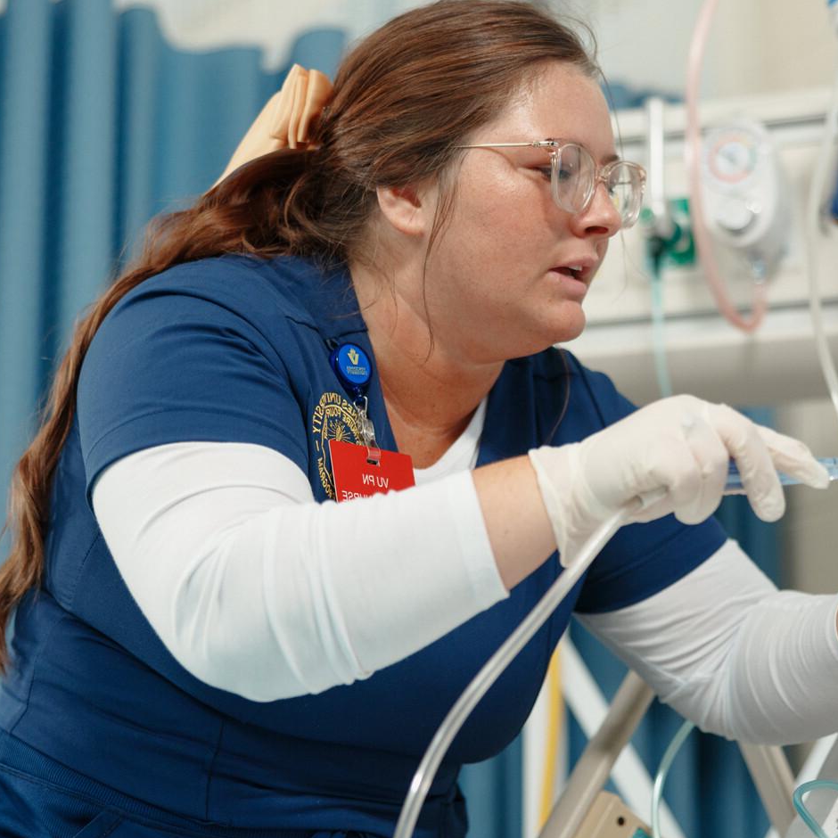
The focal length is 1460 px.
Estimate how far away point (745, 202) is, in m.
1.86
